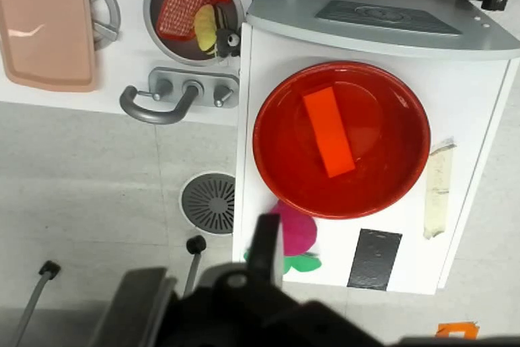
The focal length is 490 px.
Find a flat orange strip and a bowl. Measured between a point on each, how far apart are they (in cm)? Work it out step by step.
Flat orange strip: pixel (329, 132), depth ≈ 47.2 cm
Bowl: pixel (387, 158), depth ≈ 48.4 cm
Offset across the image ≈ 6.2 cm
Depth offset = 48.4 - 47.2 = 1.2 cm
Straight-line distance = √(offset across the image² + depth offset²) = √(6.2² + 1.2²) = 6.3 cm
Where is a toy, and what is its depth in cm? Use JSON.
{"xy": [298, 233], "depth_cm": 50.8}
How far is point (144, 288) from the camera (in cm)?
10.9
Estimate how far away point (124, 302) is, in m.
0.10
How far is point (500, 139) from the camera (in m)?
1.44
